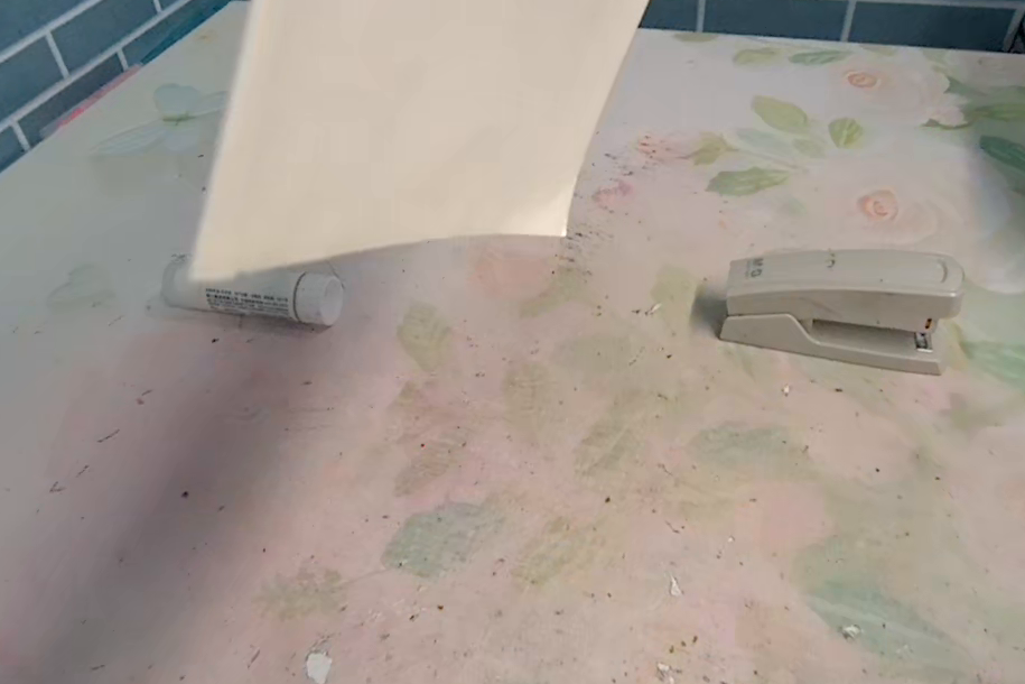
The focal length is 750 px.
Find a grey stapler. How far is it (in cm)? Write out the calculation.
Pixel: (863, 305)
Endpoints: (834, 359), (848, 251)
Apparent size = √((848 - 834)² + (359 - 251)²) = 109 px
Actual size ≈ 4.9 cm
Distance from the camera = focal length × actual size / apparent size = 750 × 4.9 / 109 = 33.7 cm
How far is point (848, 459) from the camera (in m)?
0.330
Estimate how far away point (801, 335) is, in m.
0.369
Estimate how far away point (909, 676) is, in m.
0.267
